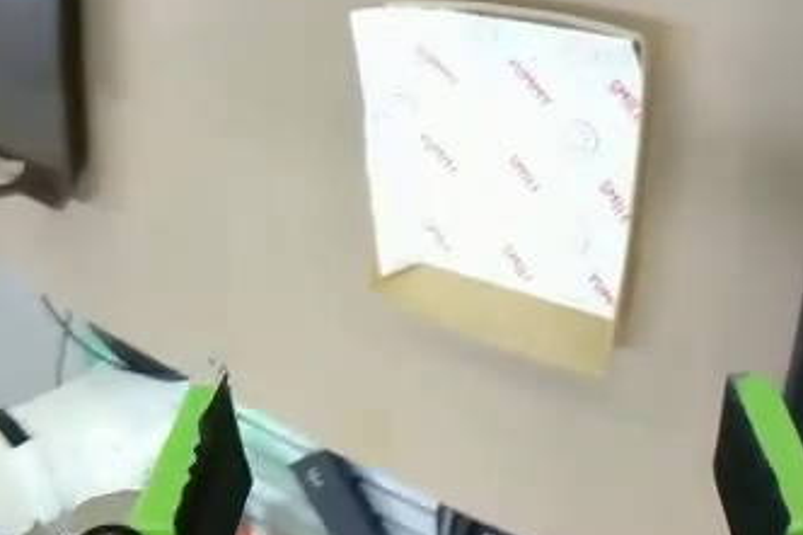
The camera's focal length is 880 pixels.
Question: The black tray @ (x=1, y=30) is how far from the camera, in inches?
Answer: The distance between the lens and the black tray @ (x=1, y=30) is 24.7 in.

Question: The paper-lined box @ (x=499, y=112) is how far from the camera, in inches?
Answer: The distance between the lens and the paper-lined box @ (x=499, y=112) is 15.2 in.

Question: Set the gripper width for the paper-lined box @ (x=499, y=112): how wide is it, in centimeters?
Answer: The paper-lined box @ (x=499, y=112) measures 12.3 cm across.

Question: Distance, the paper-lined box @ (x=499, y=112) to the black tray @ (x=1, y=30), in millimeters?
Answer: Taking depth into account, the paper-lined box @ (x=499, y=112) and the black tray @ (x=1, y=30) are 459 mm apart.

